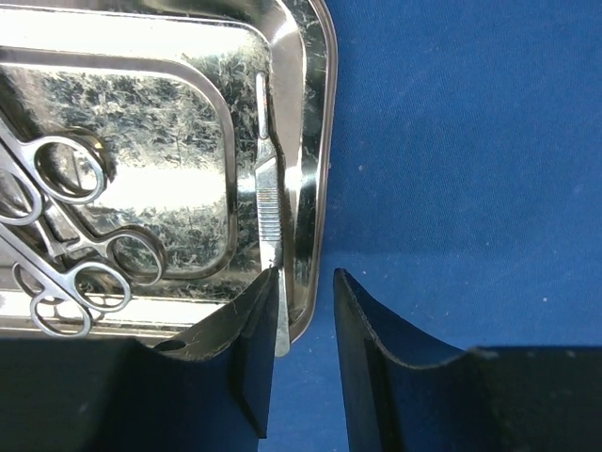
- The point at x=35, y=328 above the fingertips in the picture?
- No.
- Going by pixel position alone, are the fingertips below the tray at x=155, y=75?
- Yes.
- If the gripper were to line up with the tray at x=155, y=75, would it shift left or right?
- Left.
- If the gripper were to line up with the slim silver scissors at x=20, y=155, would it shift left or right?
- Left.
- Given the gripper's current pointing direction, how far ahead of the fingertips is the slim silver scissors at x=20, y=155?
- Around 2.9 cm.
